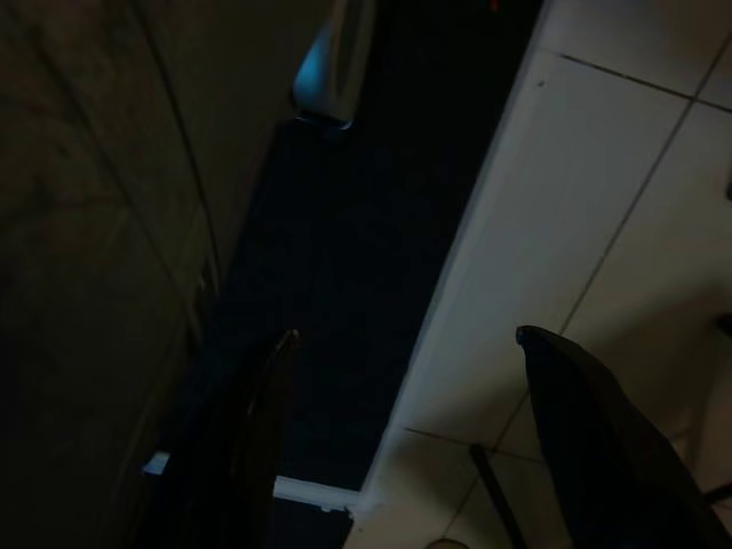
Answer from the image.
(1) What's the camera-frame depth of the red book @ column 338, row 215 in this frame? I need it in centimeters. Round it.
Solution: Red book not found
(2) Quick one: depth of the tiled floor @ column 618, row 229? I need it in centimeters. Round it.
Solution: 71
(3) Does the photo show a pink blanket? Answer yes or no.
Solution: No
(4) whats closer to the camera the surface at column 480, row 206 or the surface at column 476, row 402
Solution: surface at column 480, row 206
